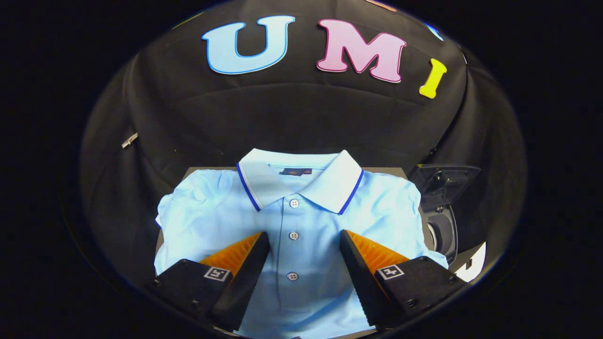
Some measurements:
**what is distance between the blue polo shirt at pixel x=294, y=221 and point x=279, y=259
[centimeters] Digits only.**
4.8

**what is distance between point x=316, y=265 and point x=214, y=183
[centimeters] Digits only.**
17.5

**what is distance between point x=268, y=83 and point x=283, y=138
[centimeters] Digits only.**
30.3

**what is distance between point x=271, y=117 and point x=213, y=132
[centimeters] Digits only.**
29.1

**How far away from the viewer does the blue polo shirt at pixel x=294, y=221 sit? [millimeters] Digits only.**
155

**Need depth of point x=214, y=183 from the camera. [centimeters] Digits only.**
19.0

